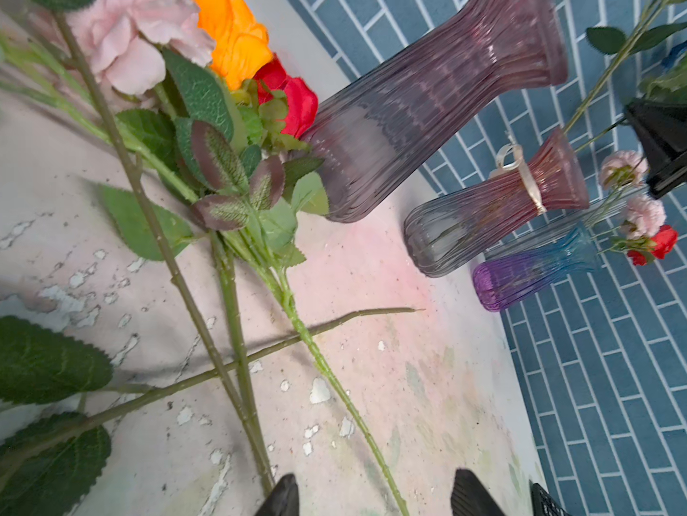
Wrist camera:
Q1. Suppose the leaf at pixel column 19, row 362 and the vase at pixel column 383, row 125 were aligned directly in front of the lens, one behind the other. Which would be hidden, the vase or the leaf? Return JSON.
A1. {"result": "the vase"}

Q2. To crop the leaf out of this picture while leaving the vase in, which edge, right or left, should the crop come from? Return JSON.
A2. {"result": "left"}

Q3. Pushing it toward the image centre, which direction does the leaf go: right or left? Return JSON.
A3. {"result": "right"}

Q4. Does the leaf miss out on being the less distant of it and the vase from the lens? Return JSON.
A4. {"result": "no"}

